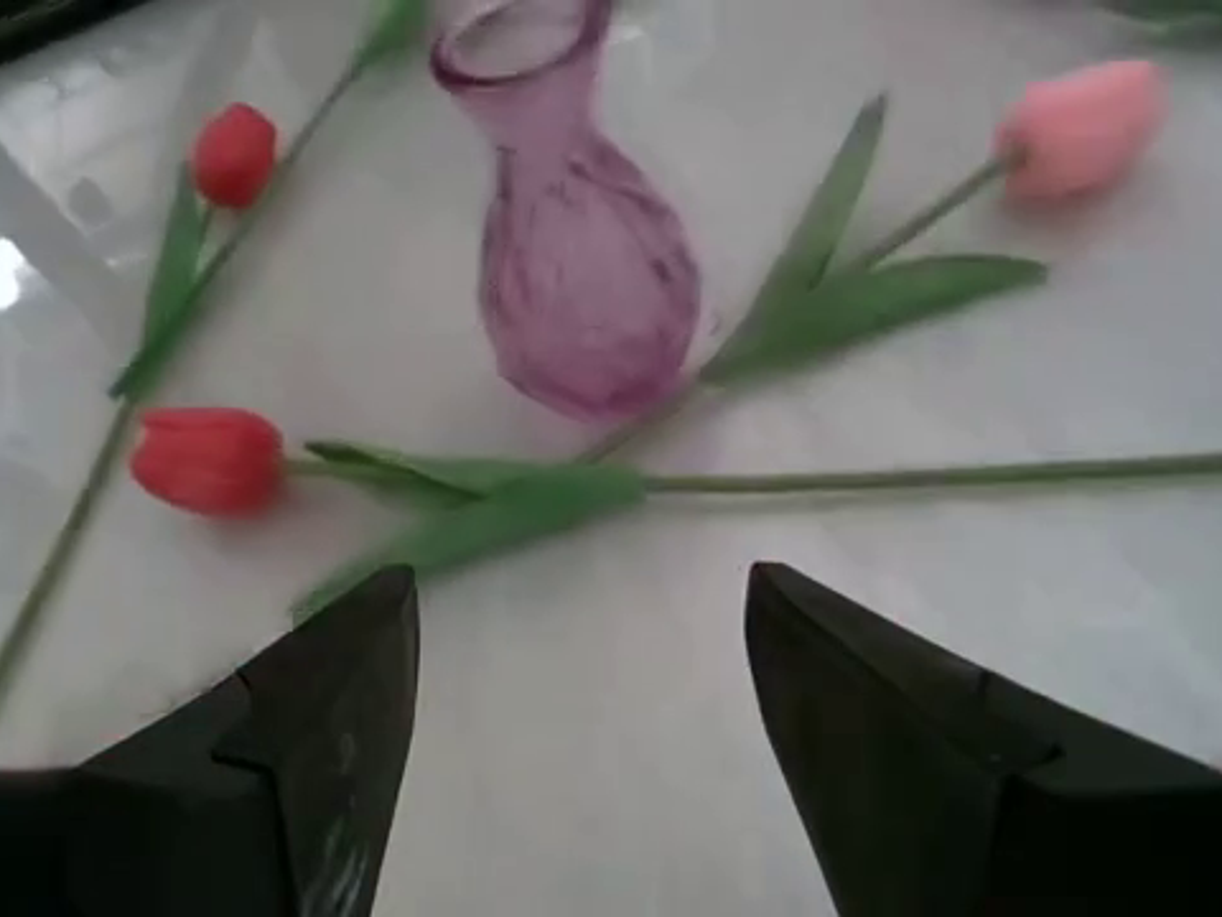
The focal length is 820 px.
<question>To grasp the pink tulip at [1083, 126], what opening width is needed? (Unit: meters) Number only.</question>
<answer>0.043</answer>
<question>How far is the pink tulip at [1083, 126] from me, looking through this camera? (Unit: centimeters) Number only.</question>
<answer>22.5</answer>
